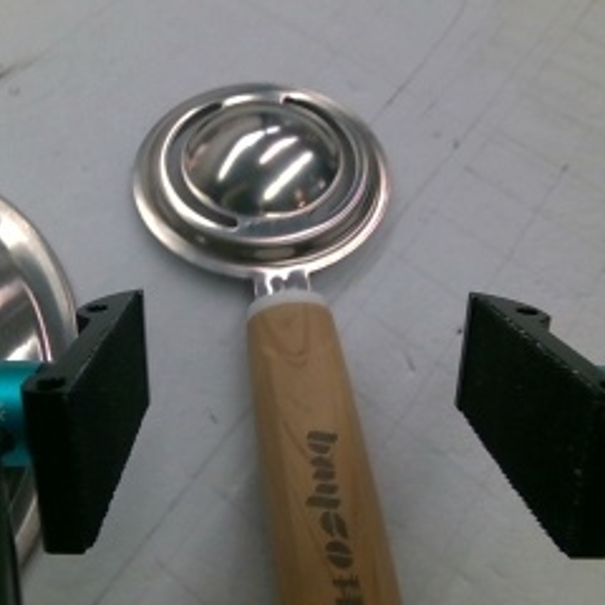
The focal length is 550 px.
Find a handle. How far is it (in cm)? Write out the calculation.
Position in the image: (328, 528)
Endpoints: (263, 462), (362, 442)
Size in the image = sqrt((362 - 263)^2 + (462 - 442)^2) = 101 px
True size: about 2.1 cm
Depth = focal length * true size / size in the image = 550 * 2.1 / 101 = 11.4 cm
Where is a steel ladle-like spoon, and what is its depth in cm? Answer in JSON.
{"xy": [260, 187], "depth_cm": 15.3}
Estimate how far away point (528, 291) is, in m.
0.151
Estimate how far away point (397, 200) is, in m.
0.162
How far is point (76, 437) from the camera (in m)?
0.069
